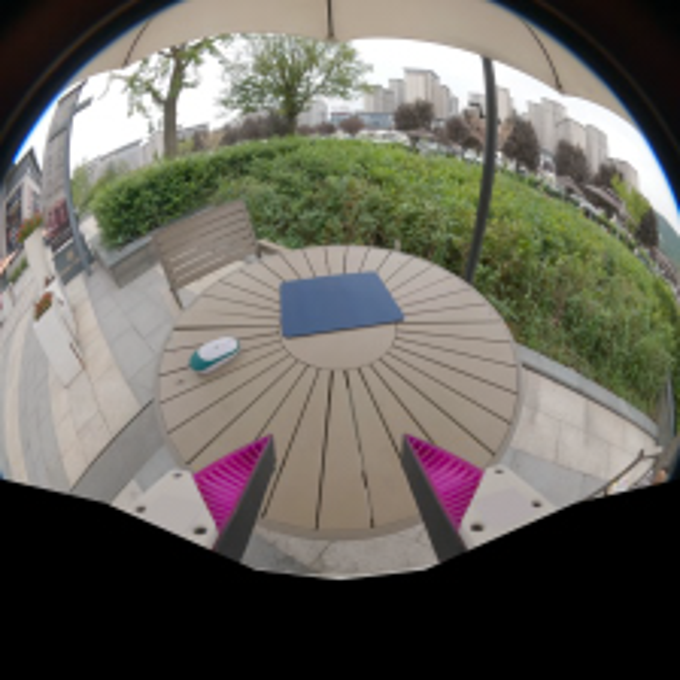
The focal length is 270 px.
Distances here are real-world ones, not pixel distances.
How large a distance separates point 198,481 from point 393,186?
6.990 feet

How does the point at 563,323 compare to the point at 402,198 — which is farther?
the point at 402,198

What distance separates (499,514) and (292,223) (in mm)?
2529

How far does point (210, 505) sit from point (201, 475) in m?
0.025

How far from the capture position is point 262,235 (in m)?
2.367

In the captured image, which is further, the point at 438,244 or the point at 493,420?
the point at 438,244

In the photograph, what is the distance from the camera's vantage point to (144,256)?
219.0cm

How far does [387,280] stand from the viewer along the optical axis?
0.661 m

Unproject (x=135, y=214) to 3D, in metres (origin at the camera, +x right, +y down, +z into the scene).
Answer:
(-2.338, -1.423, 2.044)

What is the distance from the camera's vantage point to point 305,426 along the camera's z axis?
1.221ft

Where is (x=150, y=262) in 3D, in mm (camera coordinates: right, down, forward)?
(-2110, -848, 2289)

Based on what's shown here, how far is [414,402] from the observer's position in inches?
15.82

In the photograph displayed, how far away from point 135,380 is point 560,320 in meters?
2.817

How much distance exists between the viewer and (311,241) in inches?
87.71

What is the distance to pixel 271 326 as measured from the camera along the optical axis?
53.5cm

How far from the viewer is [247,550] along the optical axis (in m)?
0.715

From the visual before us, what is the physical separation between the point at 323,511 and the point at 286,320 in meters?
0.374

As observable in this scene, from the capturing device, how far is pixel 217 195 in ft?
7.857

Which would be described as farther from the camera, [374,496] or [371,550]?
[371,550]

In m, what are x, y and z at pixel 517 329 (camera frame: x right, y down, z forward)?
(1.179, -0.064, 1.482)

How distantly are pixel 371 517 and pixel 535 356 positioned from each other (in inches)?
67.17

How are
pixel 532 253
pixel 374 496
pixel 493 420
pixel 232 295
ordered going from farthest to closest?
pixel 532 253 → pixel 232 295 → pixel 493 420 → pixel 374 496

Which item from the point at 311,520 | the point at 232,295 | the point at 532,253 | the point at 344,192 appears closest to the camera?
the point at 311,520
